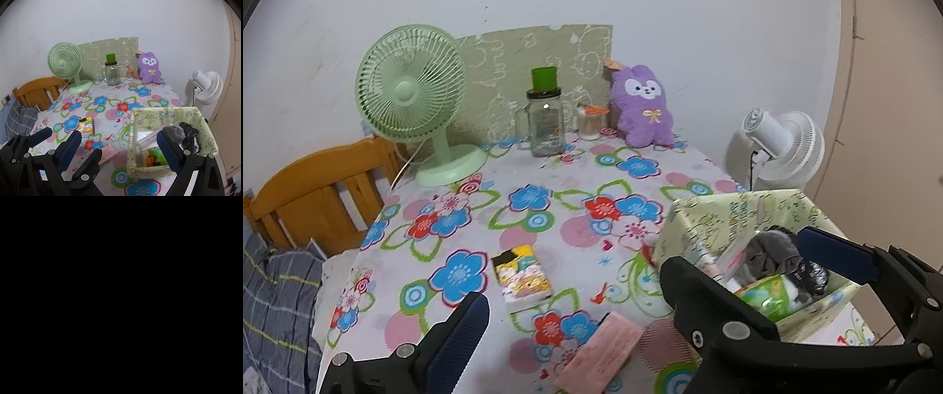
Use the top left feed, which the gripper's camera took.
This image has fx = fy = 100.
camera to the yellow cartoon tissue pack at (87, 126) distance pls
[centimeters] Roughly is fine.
30 cm.
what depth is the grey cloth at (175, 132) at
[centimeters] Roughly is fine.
18 cm.
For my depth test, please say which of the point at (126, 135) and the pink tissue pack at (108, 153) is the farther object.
The point at (126, 135).
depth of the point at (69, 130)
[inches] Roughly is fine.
13 in.
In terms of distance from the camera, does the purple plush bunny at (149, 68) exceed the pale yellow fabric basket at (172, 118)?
Yes.
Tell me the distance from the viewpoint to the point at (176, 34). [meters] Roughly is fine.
0.51 m.
